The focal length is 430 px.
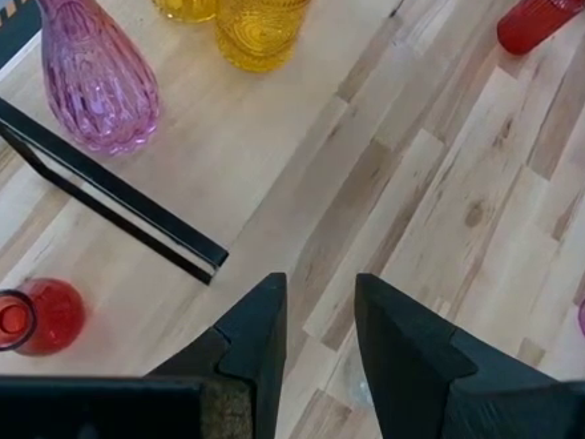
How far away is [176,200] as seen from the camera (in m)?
0.301

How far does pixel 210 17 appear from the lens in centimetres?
32.5

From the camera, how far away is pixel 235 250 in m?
0.448

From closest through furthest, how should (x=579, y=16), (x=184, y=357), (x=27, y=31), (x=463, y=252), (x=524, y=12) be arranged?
(x=184, y=357) < (x=463, y=252) < (x=524, y=12) < (x=579, y=16) < (x=27, y=31)

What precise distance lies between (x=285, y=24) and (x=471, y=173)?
33.4 cm

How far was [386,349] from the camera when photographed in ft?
0.272

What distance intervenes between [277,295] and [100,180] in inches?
8.30

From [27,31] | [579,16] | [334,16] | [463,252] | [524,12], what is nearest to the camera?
[334,16]

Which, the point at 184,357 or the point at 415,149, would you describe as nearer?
the point at 184,357

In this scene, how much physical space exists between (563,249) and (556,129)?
0.524ft

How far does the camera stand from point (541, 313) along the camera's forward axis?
0.505 m

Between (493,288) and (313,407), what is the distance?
0.815 ft

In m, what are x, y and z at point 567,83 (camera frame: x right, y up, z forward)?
(0.375, 0.186, 0.586)

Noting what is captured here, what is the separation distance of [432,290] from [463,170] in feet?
0.500

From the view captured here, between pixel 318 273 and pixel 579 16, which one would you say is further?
pixel 579 16

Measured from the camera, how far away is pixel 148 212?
0.871 feet

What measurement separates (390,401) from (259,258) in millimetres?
372

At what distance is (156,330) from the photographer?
1.365 feet

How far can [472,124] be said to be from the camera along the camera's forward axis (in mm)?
540

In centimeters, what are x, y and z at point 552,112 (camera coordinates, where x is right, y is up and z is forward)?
(34.5, 14.2, 57.0)

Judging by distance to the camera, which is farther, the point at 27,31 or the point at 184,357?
the point at 27,31

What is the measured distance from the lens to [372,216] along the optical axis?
0.487m

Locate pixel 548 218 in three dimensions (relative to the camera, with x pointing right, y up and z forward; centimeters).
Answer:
(31.7, 0.1, 53.4)
